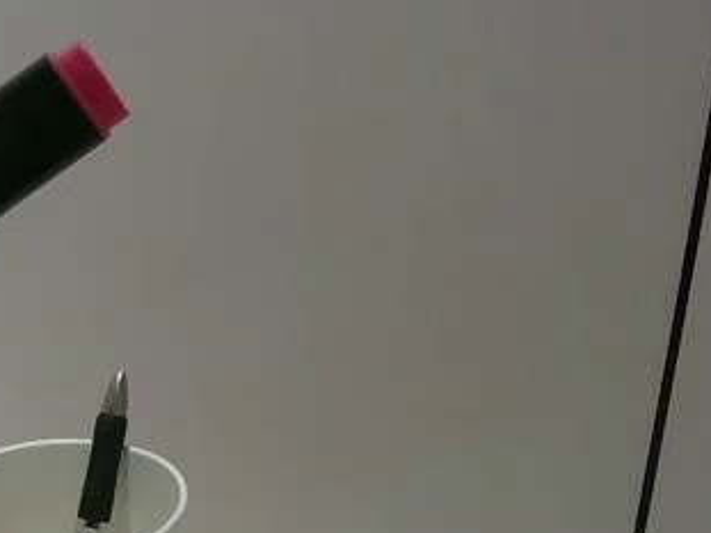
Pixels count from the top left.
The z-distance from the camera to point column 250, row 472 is 41.1 centimeters.
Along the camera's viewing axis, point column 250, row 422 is 40.4 centimeters out.
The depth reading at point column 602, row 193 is 35.5 centimeters.
